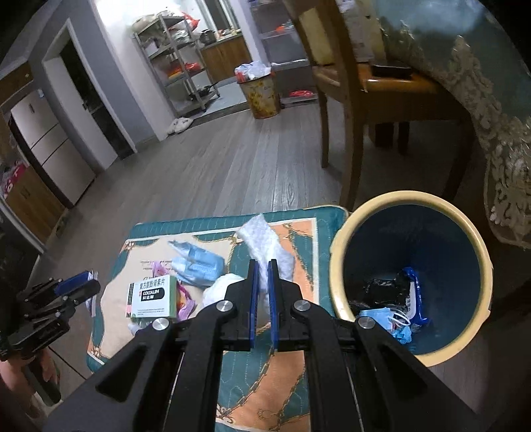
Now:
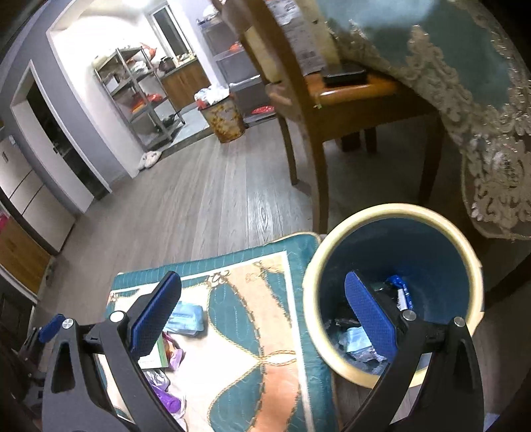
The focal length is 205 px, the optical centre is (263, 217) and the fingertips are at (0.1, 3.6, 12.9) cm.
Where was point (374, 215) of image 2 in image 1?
[402, 199]
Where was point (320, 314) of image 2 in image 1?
[342, 281]
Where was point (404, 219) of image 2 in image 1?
[428, 208]
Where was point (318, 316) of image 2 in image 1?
[341, 282]
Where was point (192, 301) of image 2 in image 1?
[215, 252]
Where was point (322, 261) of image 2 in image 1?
[351, 230]
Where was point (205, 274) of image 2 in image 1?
[232, 230]
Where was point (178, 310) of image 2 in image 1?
[201, 258]
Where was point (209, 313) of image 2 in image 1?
[230, 268]
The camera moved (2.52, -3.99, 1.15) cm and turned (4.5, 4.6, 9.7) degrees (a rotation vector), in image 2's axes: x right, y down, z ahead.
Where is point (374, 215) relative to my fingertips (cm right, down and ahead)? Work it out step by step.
In image 1: (402, 199)
Lens distortion: too large to triangulate
Depth ≈ 28.0 cm
Right of the camera ≈ 17.0 cm
Down from the camera ≈ -0.3 cm
Offset = (right, down, depth) − fingertips = (17.0, -0.3, 28.0) − (0.1, 3.6, 12.9) = (16.9, -3.9, 15.1) cm
Between the fingers? no
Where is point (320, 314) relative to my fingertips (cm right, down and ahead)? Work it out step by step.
In image 1: (342, 281)
Lens distortion: too large to triangulate
Depth ≈ 22.6 cm
Right of the camera ≈ 7.0 cm
Down from the camera ≈ 11.9 cm
Offset = (right, down, depth) − fingertips = (7.0, 11.9, 22.6) − (0.1, 3.6, 12.9) = (6.9, 8.3, 9.7) cm
Between the fingers? no
